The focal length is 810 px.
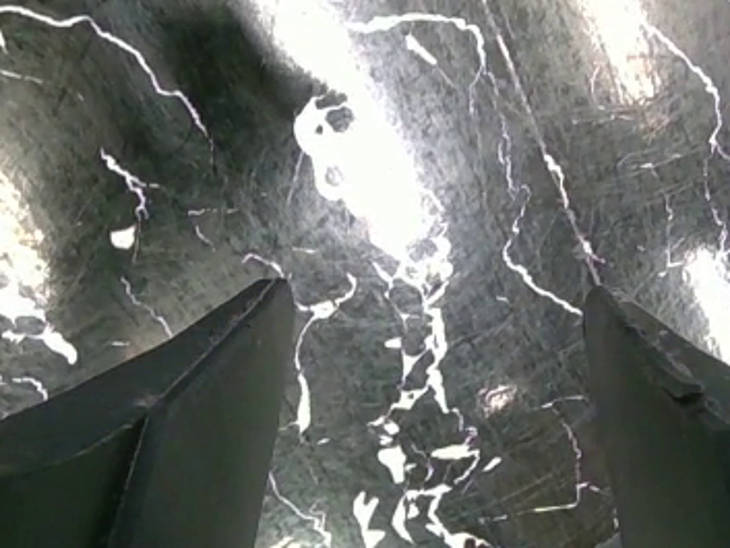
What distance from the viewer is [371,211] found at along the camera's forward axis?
227mm

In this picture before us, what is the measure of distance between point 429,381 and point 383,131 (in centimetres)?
8.2

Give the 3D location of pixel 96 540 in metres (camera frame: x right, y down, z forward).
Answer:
(-0.023, 0.023, 0.075)

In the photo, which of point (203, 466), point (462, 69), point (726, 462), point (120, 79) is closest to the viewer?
point (726, 462)

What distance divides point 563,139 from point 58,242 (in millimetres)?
141

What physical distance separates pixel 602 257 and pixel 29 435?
0.676 ft

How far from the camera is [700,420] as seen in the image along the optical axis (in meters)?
0.085

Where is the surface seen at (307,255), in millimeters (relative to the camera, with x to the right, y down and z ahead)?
(-16, -5, 227)

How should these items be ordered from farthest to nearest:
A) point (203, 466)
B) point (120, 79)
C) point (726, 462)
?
1. point (120, 79)
2. point (203, 466)
3. point (726, 462)

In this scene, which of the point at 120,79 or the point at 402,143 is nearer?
the point at 120,79

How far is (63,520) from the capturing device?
69 mm

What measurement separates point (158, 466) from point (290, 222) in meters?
0.138

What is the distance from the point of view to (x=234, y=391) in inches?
4.59

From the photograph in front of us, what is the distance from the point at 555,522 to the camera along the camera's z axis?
294 mm

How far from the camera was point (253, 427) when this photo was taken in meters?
0.127

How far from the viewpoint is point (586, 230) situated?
0.821 feet

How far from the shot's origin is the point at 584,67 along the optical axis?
0.228 metres

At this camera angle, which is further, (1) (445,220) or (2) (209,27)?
(1) (445,220)

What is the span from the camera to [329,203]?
0.731 ft

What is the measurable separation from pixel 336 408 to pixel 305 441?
14mm

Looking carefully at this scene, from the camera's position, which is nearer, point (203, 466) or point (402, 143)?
point (203, 466)

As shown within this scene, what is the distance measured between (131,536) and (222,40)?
143mm

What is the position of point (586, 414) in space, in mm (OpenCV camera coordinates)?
(77, 49, 279)
